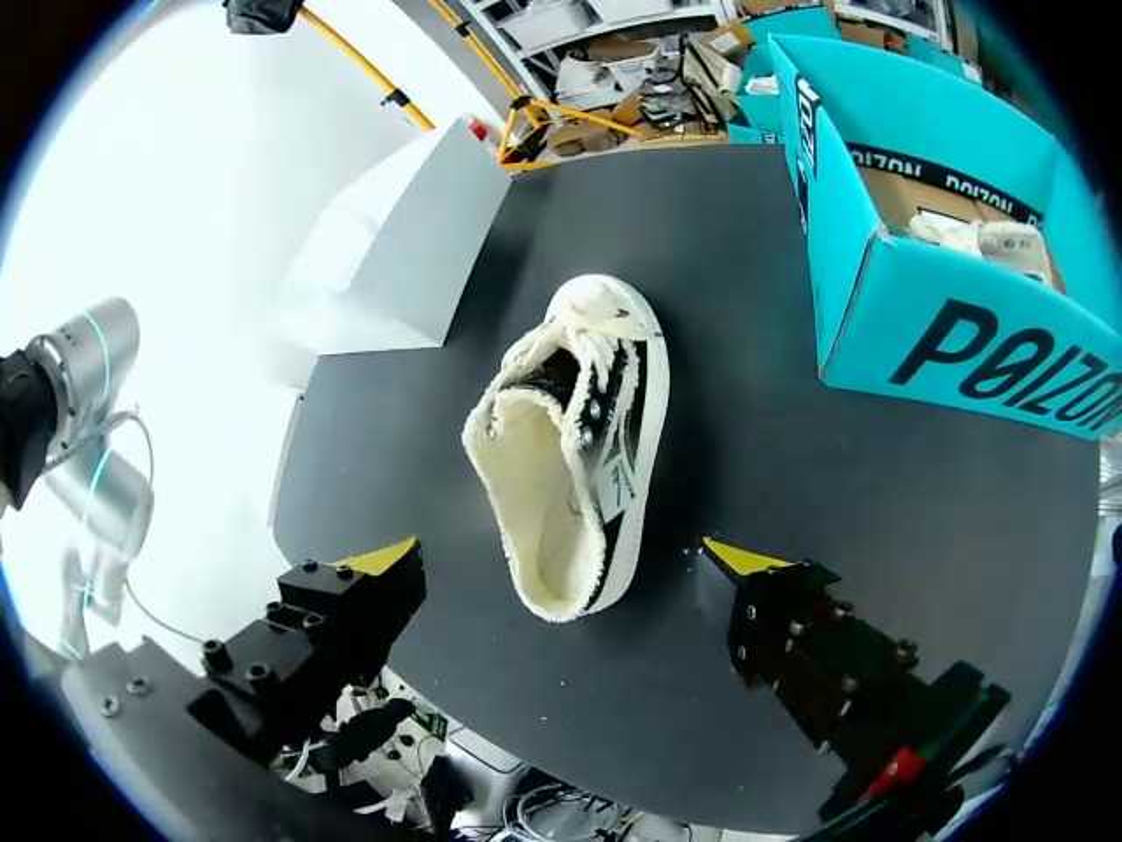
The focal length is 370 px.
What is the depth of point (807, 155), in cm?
16.2
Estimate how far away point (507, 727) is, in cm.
24.0
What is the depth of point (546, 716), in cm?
23.1
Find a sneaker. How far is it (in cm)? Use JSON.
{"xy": [563, 430], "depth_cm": 18.4}
